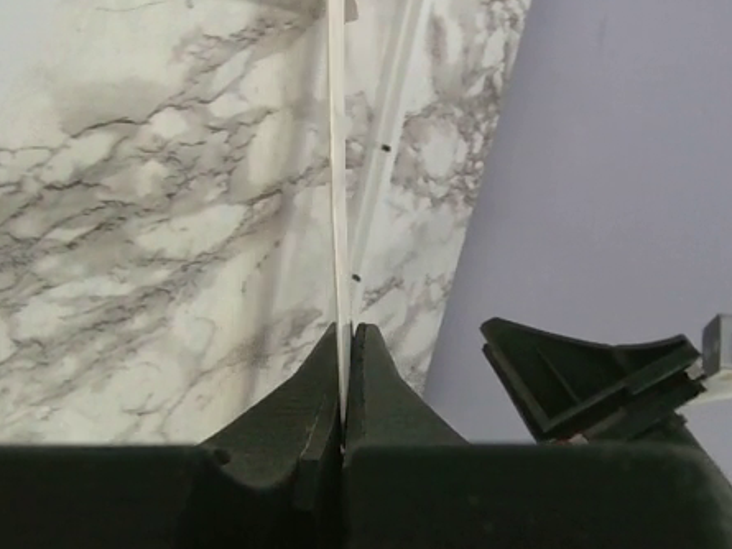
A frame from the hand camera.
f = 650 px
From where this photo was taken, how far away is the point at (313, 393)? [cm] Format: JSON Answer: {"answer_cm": 10}
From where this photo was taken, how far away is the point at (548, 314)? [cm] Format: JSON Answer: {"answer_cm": 74}
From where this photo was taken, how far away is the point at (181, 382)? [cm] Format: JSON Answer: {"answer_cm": 37}
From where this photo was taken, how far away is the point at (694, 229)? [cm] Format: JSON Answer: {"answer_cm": 66}
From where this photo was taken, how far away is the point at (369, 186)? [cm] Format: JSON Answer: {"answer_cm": 47}
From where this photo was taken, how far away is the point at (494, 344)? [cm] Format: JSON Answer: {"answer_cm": 41}
